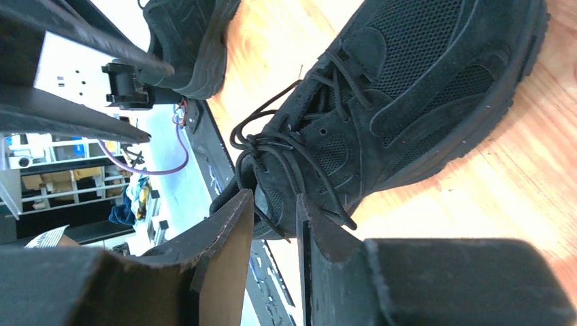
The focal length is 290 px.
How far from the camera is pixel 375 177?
18.9cm

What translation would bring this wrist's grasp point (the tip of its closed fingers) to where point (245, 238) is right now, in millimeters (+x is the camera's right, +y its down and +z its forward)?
(-11, 15, -25)

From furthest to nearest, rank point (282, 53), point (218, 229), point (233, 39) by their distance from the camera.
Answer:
point (233, 39) > point (282, 53) > point (218, 229)

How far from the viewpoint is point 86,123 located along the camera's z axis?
143mm

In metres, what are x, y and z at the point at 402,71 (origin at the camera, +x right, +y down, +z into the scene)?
(0.060, -0.046, 0.148)

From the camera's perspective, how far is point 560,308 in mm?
29

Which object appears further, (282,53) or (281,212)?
(282,53)

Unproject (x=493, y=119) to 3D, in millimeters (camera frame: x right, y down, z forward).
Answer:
(118, -24, 164)

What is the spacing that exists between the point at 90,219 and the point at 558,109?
214.76 inches

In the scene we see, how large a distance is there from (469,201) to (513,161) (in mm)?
36

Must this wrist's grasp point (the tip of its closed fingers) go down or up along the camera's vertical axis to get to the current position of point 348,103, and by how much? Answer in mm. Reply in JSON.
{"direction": "up", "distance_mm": 51}

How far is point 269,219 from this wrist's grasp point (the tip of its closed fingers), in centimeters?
8.1

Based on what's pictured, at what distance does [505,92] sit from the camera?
6.01 inches

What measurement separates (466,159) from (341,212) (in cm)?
8.9

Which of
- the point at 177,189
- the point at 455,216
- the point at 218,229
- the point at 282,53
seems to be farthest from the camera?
the point at 177,189

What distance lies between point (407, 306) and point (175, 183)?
2.572 feet

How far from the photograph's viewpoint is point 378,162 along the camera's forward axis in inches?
7.04

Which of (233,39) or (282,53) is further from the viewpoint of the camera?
(233,39)

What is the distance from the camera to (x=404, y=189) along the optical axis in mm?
229

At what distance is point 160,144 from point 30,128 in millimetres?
738

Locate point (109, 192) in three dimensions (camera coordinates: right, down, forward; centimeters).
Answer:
(-295.2, 52.2, 485.2)

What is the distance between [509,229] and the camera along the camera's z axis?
17.5 cm

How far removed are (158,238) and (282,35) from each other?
0.805 m

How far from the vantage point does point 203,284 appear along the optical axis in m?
0.063

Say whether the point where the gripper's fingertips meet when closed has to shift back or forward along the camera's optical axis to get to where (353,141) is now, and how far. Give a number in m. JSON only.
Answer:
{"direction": "forward", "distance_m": 0.025}

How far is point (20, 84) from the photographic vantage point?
16.0 cm

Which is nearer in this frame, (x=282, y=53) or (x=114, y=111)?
(x=282, y=53)
